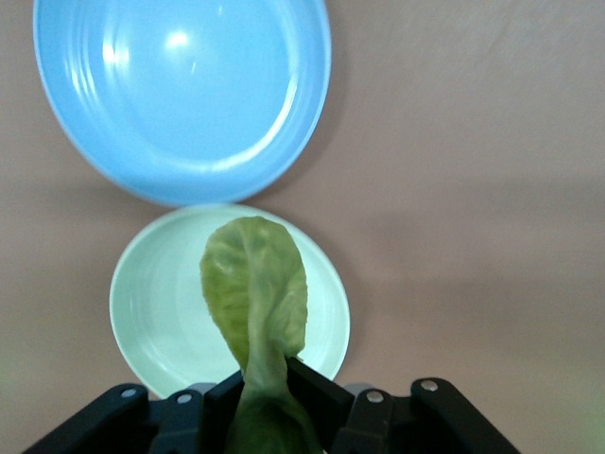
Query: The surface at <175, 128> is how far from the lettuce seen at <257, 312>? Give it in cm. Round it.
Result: 20
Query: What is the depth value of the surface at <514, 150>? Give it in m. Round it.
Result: 0.27
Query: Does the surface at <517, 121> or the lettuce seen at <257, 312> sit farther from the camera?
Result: surface at <517, 121>
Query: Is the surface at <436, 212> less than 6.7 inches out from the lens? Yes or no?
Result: no
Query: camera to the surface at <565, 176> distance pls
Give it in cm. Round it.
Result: 27
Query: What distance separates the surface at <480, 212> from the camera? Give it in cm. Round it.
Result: 28
